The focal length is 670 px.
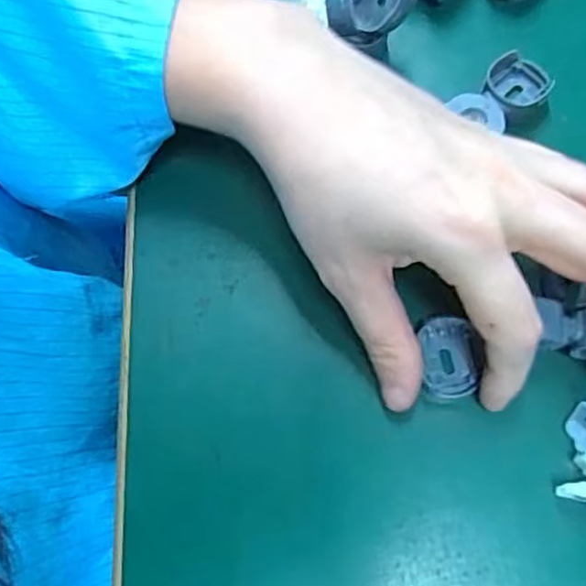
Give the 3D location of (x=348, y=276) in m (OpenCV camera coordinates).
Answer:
(0.018, -0.006, 0.218)

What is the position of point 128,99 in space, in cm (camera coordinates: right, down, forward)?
(-5.5, -6.5, 22.5)

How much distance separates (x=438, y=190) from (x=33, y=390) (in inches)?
6.12

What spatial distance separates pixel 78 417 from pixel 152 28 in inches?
5.64

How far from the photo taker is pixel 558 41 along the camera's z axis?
0.29 meters

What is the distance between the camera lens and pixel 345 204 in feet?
0.67

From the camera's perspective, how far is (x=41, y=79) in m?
0.24

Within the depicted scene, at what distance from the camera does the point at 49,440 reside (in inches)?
9.88

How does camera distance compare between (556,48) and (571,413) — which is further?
(556,48)

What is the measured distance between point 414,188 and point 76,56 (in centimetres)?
12.1

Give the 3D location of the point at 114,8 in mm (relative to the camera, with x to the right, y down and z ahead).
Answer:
(-57, -91, 213)

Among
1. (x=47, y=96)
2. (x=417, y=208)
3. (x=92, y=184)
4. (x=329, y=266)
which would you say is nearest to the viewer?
(x=417, y=208)

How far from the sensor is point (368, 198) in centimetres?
20.1

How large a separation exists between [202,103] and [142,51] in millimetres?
25

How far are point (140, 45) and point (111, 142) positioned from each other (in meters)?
0.04

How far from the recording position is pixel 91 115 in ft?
0.78

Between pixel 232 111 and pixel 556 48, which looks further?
pixel 556 48

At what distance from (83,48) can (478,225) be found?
13.8 cm

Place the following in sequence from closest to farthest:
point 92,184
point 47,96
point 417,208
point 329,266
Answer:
point 417,208 → point 329,266 → point 47,96 → point 92,184

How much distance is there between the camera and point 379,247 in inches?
8.22

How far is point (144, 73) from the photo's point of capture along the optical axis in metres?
0.22

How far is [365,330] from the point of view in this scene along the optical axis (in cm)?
22.6
